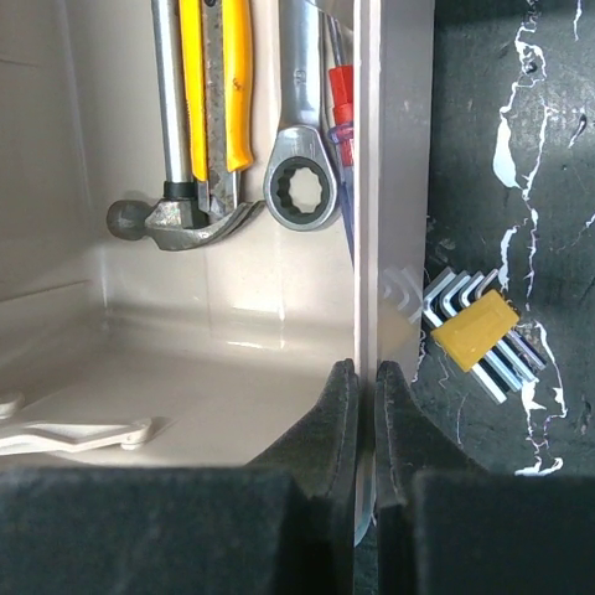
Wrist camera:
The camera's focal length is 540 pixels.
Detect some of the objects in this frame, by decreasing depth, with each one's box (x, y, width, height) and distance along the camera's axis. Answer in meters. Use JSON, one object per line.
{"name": "claw hammer", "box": [107, 0, 156, 252], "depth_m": 0.246}
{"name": "ratchet wrench", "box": [264, 0, 74, 232], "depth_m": 0.224}
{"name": "red screwdriver", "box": [325, 16, 30, 243], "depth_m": 0.211}

